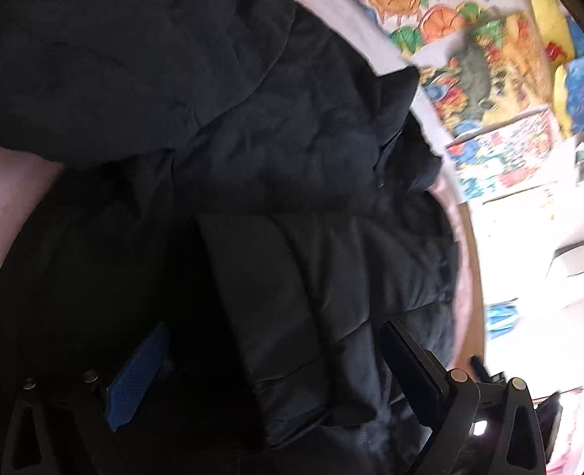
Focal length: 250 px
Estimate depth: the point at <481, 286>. 0.532 m
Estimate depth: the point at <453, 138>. 0.518 m
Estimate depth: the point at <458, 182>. 0.636 m
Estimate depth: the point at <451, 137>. 0.516 m
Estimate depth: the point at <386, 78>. 0.240 m
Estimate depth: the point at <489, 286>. 0.901 m
